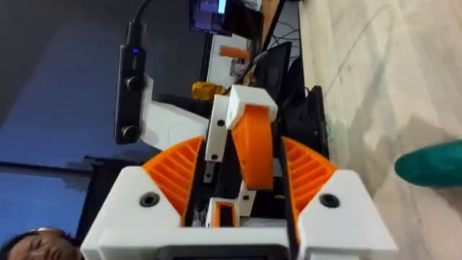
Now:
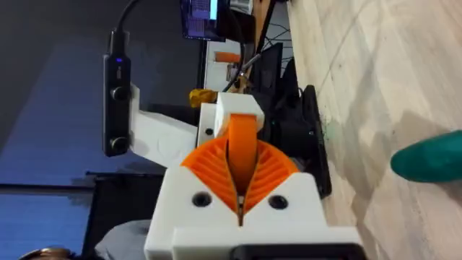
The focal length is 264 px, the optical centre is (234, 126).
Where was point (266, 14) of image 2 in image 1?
[275, 12]
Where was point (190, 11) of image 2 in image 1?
[199, 3]
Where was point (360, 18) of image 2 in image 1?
[373, 23]
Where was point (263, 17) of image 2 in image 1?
[272, 15]
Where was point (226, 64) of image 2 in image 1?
[230, 59]
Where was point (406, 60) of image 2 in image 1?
[417, 68]
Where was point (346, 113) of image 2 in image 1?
[352, 115]
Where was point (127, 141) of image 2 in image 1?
[138, 129]
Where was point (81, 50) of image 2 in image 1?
[86, 34]
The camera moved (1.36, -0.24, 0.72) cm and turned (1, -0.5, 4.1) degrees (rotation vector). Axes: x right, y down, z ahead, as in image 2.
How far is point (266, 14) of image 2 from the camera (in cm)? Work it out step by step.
In image 1: (275, 12)
Lens distortion: small
With the camera's turn undone = (275, 12) rotated by (-1, 0.5, -4.1) degrees = (269, 15)
Disparity in x = 269 - 266 = 3 px, too small to triangulate
Estimated depth ≈ 105.6 cm
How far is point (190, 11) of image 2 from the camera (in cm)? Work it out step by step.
In image 1: (199, 3)
Lens distortion: small
With the camera's turn undone = (199, 3) rotated by (-1, 0.5, -4.1) degrees = (193, 11)
Disparity in x = 193 - 190 = 3 px, too small to triangulate
Estimated depth ≈ 140.3 cm
